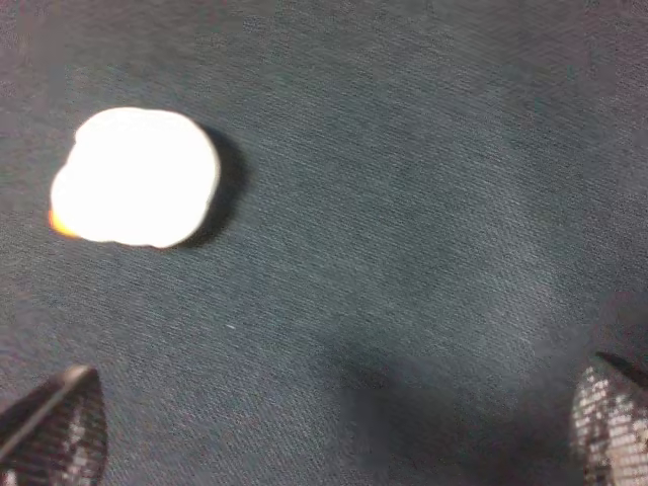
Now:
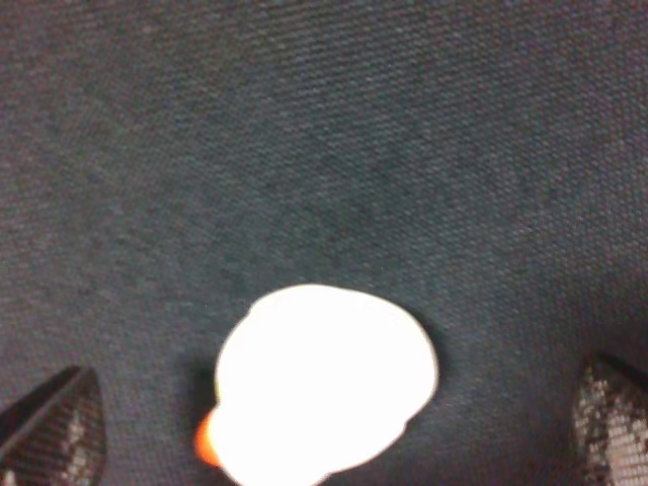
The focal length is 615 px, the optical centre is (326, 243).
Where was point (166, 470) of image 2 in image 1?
[66, 278]
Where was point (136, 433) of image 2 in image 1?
[38, 254]
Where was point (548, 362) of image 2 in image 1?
[319, 152]
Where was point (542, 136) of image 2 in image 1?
out of view
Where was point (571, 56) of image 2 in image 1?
out of view
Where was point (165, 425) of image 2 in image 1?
[57, 245]
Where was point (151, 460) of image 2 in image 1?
[53, 272]
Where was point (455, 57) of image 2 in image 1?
out of view
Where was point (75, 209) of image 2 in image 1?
out of view
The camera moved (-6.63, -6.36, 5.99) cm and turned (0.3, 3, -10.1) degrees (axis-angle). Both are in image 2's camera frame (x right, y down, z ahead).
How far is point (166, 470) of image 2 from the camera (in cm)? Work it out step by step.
Match in image 1: (66, 278)
Lens distortion: small
Corrected for the turn = (66, 278) rotated by (-0.3, -3, 10.1) degrees = (25, 232)
Shift in y = 232 − 470 = -238 px
Pixels from centre = 232 − 243 = -11 px
Depth = (focal length × move down − pixels from centre × move ahead) ÷ shift = (615 × (-6.36) − (-11) × 5.99) ÷ (-238) = (-3911.4 − (-65.89)) ÷ (-238) = -3845.51 ÷ (-238) = 16.2 cm
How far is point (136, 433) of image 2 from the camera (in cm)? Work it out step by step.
Match in image 1: (38, 254)
Lens distortion: small
Corrected for the turn = (38, 254) rotated by (-0.3, -3, 10.1) degrees = (0, 203)
Shift in y = 203 − 433 = -230 px
Pixels from centre = 203 − 243 = -40 px
Depth = (focal length × move down − pixels from centre × move ahead) ÷ shift = (615 × (-6.36) − (-40) × 5.99) ÷ (-230) = (-3911.4 − (-239.6)) ÷ (-230) = -3671.8 ÷ (-230) = 16.0 cm
